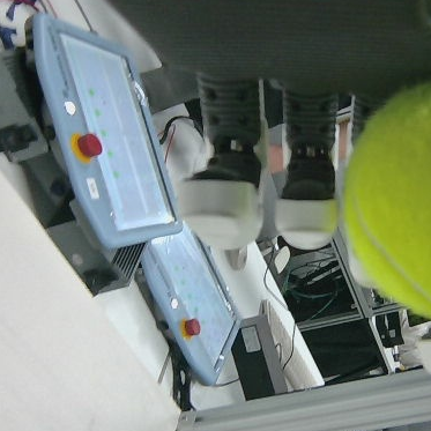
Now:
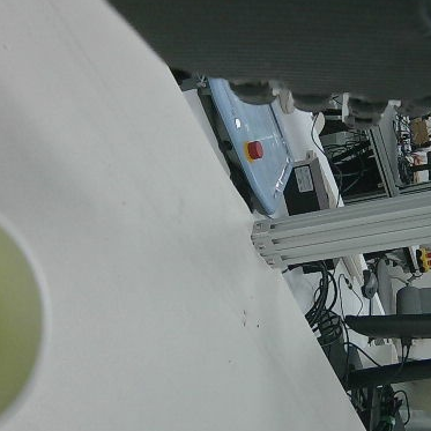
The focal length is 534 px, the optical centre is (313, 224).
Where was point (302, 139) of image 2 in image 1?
[254, 290]
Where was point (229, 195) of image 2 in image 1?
[152, 397]
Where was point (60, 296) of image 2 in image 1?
out of view
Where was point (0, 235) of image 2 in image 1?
out of view
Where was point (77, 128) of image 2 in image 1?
out of view
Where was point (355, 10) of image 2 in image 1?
on the gripper
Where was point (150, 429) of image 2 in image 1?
out of view
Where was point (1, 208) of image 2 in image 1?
out of view
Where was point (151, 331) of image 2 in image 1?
out of view
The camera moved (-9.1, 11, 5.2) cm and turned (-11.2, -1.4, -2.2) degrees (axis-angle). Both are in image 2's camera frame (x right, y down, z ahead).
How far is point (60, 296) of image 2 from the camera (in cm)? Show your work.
Same point in image 1: out of view, so can't triangulate
Depth ≈ 37.5 cm
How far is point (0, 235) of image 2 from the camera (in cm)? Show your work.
Same point in image 1: out of view, so can't triangulate
Depth ≈ 23.0 cm
